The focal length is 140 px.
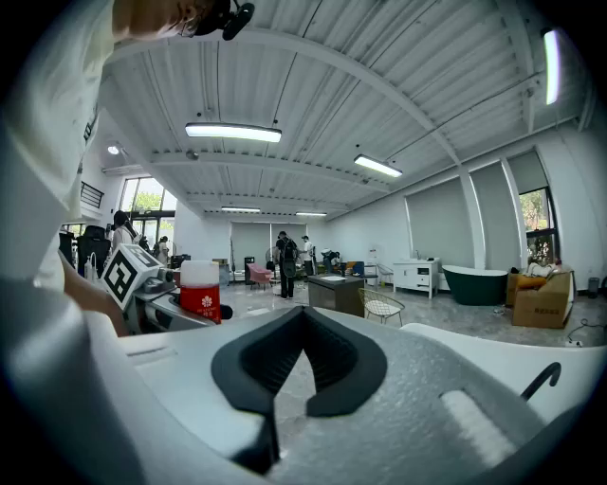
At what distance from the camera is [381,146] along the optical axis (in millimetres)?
2023

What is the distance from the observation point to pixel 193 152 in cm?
149.2

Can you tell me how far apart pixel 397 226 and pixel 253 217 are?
490.7cm

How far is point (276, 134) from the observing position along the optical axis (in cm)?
146.4

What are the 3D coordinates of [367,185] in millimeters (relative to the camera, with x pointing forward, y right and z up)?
(3144, 1506, 1328)

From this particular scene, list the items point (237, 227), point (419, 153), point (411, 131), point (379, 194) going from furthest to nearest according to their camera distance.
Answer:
point (237, 227), point (379, 194), point (419, 153), point (411, 131)

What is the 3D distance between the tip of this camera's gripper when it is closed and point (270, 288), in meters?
4.804

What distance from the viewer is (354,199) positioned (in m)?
4.551

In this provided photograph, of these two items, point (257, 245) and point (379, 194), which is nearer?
point (379, 194)

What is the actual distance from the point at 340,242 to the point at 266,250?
2974 millimetres

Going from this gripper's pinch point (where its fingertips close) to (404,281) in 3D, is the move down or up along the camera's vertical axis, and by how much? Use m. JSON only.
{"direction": "down", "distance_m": 0.898}

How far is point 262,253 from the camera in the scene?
550.9 centimetres

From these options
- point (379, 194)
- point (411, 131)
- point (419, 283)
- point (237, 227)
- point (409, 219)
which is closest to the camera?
point (411, 131)

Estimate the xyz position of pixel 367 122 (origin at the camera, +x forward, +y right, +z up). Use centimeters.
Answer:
(156.7, 87.5, 164.0)

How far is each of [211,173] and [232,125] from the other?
1912mm

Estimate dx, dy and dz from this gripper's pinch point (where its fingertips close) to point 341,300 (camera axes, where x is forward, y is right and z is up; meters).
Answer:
(1.467, 0.444, -0.647)

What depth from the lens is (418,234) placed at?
3.030 m

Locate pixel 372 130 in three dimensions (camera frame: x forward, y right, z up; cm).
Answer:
(169.6, 100.1, 163.3)

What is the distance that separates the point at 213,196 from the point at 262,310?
3450 mm

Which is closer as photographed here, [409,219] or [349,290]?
[349,290]

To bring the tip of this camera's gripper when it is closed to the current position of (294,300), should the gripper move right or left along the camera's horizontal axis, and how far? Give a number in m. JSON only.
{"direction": "left", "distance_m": 0.227}

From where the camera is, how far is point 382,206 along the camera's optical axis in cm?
402.2

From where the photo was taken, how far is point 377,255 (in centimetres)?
412.3

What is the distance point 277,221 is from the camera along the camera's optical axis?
553.3cm

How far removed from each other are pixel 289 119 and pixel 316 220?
439.5 centimetres

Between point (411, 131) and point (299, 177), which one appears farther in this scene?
point (299, 177)

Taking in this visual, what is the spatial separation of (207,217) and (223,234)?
962 mm
